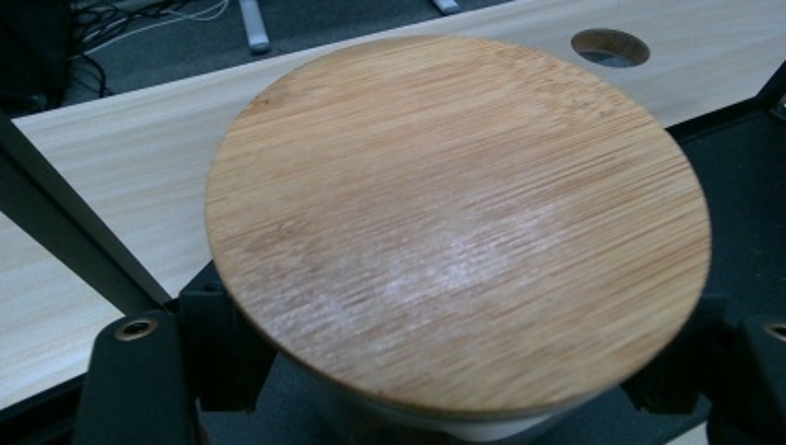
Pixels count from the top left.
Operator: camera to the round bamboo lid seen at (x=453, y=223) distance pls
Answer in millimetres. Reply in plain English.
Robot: Relative to the camera, the round bamboo lid seen at (x=453, y=223) sits at a depth of 44mm.
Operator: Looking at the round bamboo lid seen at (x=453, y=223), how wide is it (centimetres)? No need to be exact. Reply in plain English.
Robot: Edge to edge, the round bamboo lid seen at (x=453, y=223) spans 6cm.
